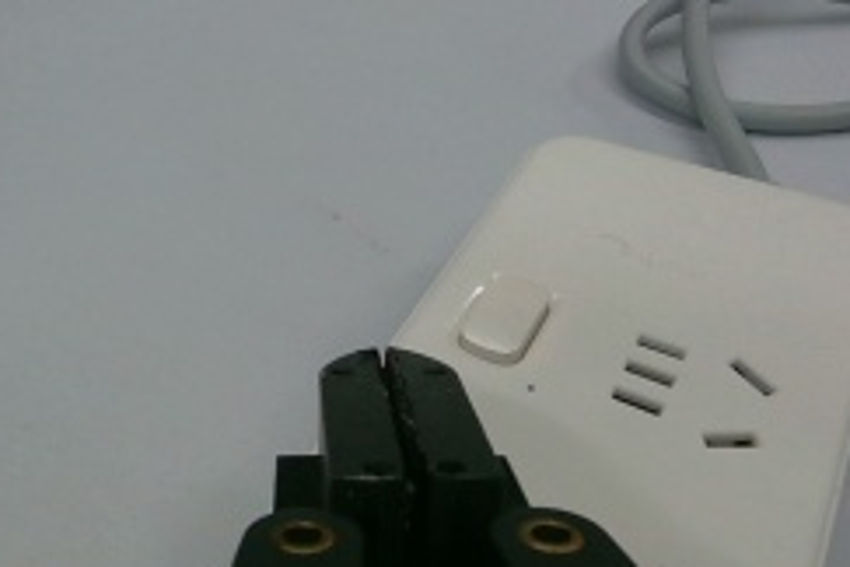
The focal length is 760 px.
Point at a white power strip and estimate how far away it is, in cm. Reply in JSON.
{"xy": [645, 313], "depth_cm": 13.2}
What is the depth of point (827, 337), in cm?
12.5
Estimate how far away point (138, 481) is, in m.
0.151
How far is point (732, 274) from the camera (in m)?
0.136
